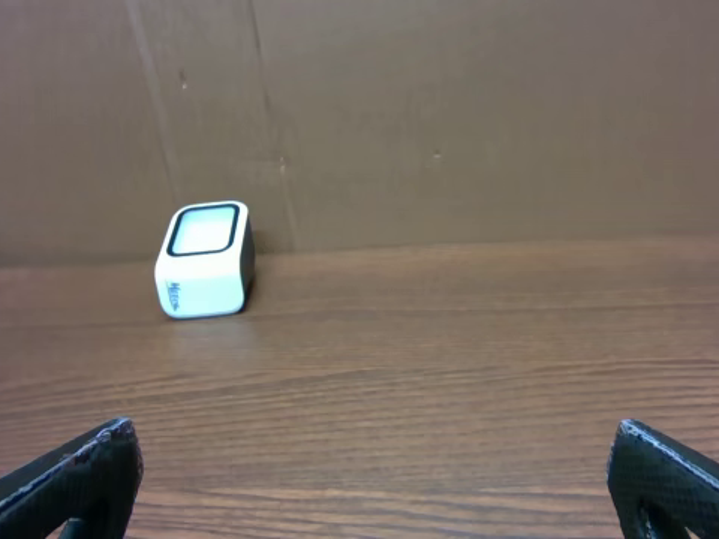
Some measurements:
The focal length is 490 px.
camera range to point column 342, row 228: 25.2in
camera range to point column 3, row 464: 14.0in
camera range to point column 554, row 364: 15.3in
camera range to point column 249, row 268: 21.6in
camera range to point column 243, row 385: 16.0in
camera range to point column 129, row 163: 24.9in
